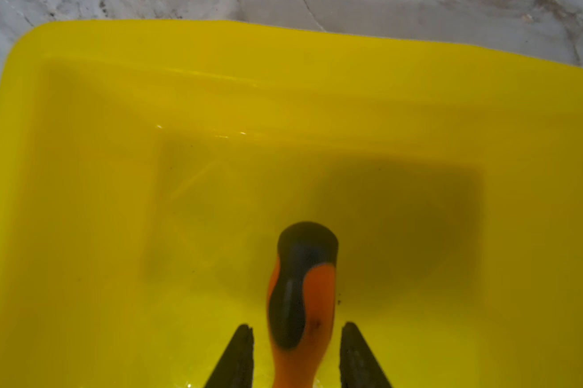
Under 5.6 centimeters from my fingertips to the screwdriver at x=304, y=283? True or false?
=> True.
